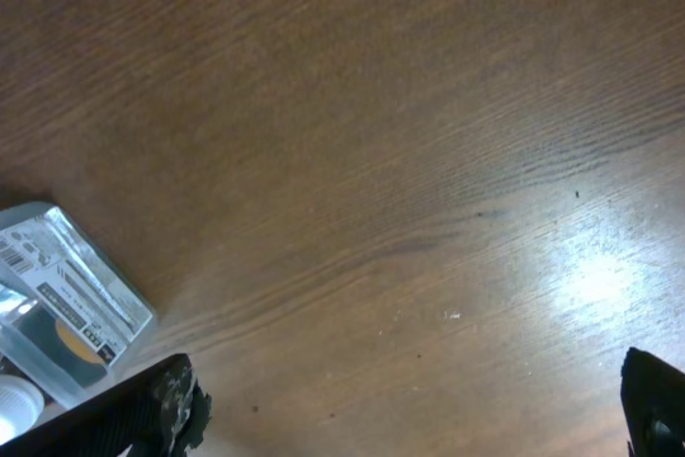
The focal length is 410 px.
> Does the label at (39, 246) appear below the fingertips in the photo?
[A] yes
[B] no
[B] no
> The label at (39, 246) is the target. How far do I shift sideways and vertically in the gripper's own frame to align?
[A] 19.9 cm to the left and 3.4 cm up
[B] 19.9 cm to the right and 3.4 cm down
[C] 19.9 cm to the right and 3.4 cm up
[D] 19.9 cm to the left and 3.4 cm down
[D] 19.9 cm to the left and 3.4 cm down
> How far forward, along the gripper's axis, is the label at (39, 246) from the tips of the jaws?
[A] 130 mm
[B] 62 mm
[A] 130 mm
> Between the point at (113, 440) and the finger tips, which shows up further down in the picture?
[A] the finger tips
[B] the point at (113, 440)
[B] the point at (113, 440)
